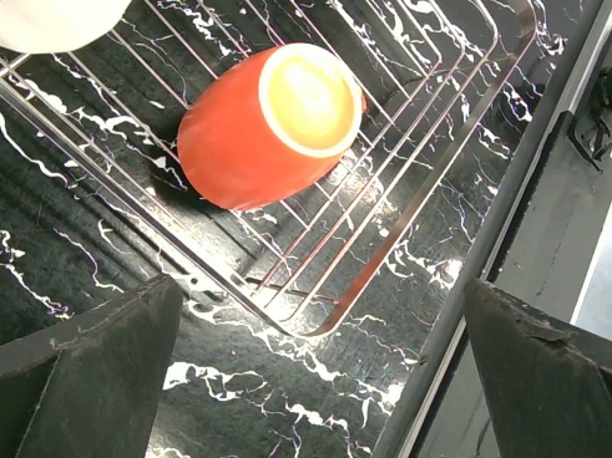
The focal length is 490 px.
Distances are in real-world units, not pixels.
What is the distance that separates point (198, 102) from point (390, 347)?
249 mm

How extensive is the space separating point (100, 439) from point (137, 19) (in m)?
0.305

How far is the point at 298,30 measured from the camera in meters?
0.389

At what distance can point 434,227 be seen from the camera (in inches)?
17.25

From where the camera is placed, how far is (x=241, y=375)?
0.343m

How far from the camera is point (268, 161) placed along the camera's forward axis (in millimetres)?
244

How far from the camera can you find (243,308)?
13.71 inches

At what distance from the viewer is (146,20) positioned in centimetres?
33.4

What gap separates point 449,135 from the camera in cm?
45.7

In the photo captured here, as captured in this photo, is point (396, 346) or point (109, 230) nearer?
point (109, 230)

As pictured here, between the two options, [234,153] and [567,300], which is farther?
[567,300]

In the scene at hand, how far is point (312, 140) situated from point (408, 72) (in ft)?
0.800

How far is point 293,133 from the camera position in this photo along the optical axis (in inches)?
9.11

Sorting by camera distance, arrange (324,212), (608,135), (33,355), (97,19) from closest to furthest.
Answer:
(33,355) → (97,19) → (324,212) → (608,135)

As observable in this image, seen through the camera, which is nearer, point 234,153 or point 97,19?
point 97,19

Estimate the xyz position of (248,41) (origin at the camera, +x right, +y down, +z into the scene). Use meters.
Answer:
(-0.043, -0.142, 0.368)

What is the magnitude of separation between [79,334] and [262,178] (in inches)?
6.68

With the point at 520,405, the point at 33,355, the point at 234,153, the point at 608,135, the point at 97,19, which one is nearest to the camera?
the point at 33,355

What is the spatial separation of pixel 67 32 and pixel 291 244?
0.666ft

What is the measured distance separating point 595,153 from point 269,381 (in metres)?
0.461

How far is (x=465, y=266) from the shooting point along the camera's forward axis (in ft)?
1.496

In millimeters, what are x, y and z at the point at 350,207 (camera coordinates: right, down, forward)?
(37, -18, 394)

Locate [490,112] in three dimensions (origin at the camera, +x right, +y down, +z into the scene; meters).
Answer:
(0.189, -0.119, 0.486)
